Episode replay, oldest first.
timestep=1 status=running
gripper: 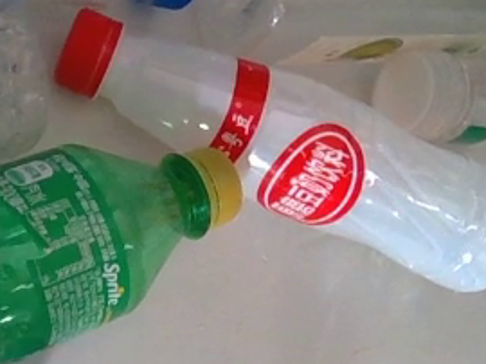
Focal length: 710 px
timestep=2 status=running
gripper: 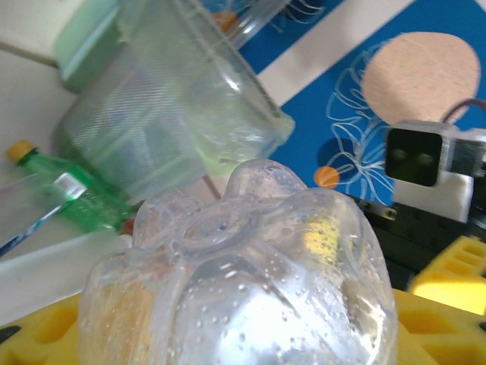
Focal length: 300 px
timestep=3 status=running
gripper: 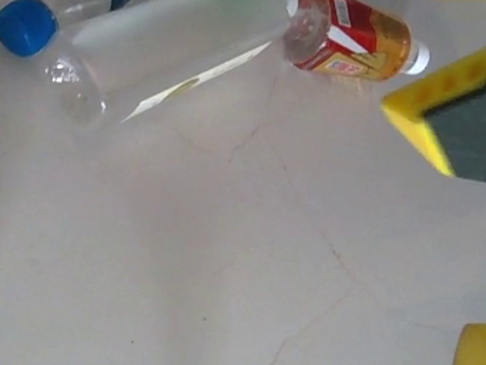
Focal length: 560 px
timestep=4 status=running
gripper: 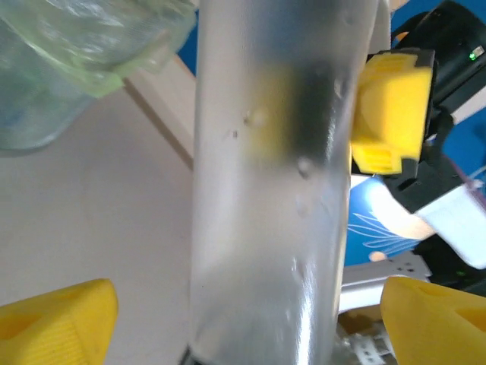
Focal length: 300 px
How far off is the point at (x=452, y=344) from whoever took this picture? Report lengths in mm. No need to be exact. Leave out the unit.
62

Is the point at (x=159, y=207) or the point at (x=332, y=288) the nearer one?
point at (x=332, y=288)

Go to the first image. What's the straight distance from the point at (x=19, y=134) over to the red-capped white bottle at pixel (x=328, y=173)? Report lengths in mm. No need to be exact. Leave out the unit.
117

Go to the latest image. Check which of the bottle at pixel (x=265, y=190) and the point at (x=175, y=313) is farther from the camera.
point at (x=175, y=313)

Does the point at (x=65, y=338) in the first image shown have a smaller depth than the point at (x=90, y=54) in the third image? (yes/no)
yes

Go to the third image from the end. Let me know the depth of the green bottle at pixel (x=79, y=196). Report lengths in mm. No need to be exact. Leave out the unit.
367

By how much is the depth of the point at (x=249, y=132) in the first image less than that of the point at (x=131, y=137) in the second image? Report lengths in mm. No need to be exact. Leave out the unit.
118

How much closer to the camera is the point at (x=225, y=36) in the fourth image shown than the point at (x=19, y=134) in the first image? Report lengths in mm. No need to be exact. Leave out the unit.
128

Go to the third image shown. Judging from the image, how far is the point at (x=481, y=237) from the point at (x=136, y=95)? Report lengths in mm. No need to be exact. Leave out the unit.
352

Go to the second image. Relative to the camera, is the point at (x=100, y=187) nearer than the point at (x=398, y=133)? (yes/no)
no

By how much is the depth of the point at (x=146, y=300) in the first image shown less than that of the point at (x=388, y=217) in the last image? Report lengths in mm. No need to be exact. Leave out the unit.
393

